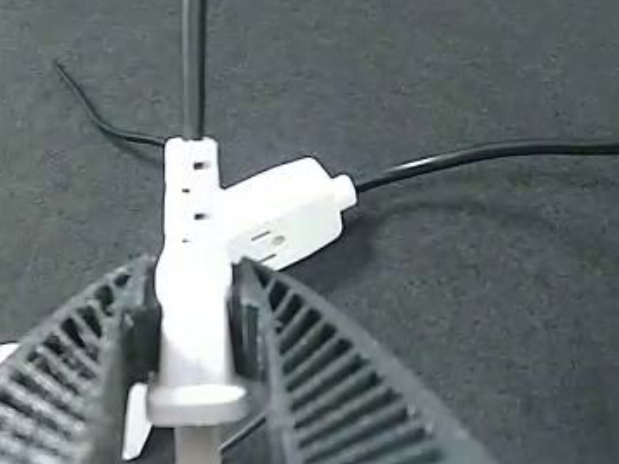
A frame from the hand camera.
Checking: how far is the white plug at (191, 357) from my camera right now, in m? Close to 0.124 m.
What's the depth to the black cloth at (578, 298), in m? Looks like 0.236 m.
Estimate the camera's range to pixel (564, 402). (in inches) It's about 8.6 in away.
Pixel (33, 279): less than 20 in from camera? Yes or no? Yes.
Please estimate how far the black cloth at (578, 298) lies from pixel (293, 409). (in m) 0.158 m or so.
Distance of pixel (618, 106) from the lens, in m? Somewhere near 0.280 m.
